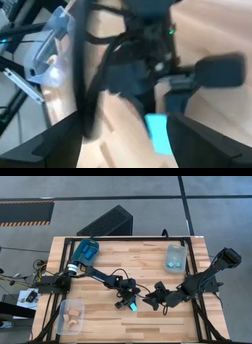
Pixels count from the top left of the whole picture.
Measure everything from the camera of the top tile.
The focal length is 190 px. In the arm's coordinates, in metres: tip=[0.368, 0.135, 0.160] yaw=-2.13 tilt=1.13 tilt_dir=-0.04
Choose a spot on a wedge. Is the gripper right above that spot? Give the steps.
Wedge: pixel (158, 134)
Going straight down, the gripper lands at: (227, 159)
Offset right in the image: about -0.068 m
Offset up in the image: about 0.040 m
Image right, in the arm's axes = (cos(yaw), sin(yaw)) = (cos(-2.13), sin(-2.13)) = (-0.531, -0.848)
Image up, in the arm's axes = (-sin(yaw), cos(yaw)) = (0.848, -0.531)
Move = offset right * image right + offset up * image up = -0.068 * (-0.531, -0.848) + 0.040 * (0.848, -0.531) = (0.070, 0.036) m
Target = tip + move = (0.368, 0.135) + (0.070, 0.036) = (0.438, 0.171) m
Length of the move = sqrt(0.070^2 + 0.036^2) = 0.079 m
Lined up (within 0.02 m)? 0.079 >= 0.02, so no
